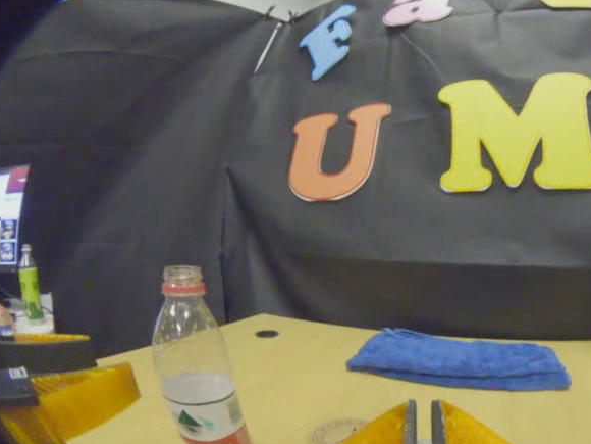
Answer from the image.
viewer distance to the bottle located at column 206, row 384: 19.3 centimetres.
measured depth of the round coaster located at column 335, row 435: 29.6 centimetres.
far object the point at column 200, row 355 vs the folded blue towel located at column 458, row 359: The folded blue towel located at column 458, row 359.
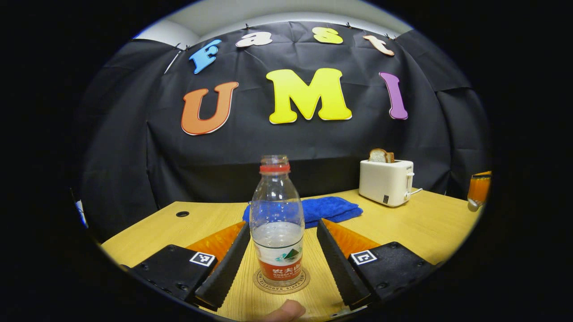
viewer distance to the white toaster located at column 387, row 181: 32.8 centimetres.
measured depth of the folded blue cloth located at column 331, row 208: 33.3 centimetres.
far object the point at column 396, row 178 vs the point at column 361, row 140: The point at column 361, row 140.
